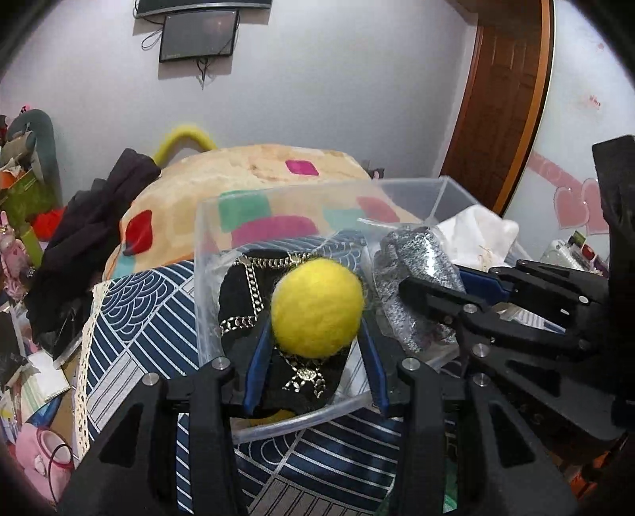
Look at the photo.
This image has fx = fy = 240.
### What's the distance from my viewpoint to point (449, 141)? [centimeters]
183.1 cm, roughly.

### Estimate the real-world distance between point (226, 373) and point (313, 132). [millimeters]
Just about 1605 mm.

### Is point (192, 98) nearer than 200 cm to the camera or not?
Yes

